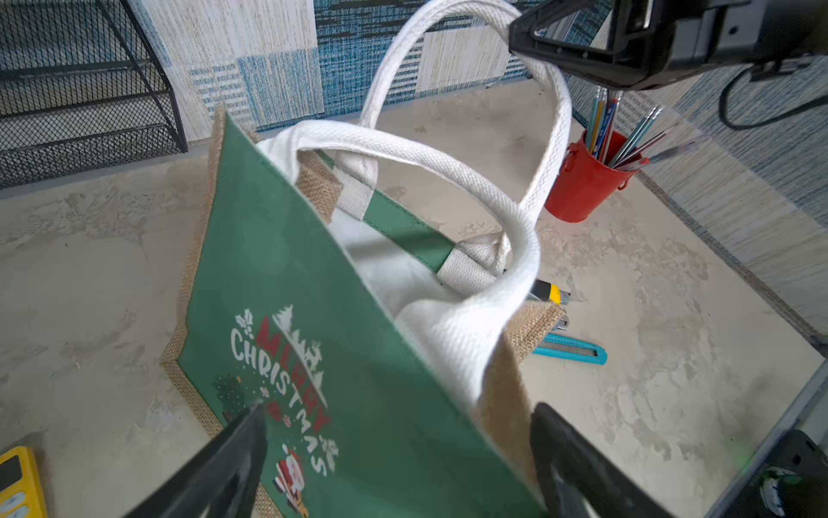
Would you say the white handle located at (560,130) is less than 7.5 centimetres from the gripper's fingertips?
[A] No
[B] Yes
A
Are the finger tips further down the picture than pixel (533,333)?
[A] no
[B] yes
B
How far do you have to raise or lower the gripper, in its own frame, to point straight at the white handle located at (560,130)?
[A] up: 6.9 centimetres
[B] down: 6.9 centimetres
A
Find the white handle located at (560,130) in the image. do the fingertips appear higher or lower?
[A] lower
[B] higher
A
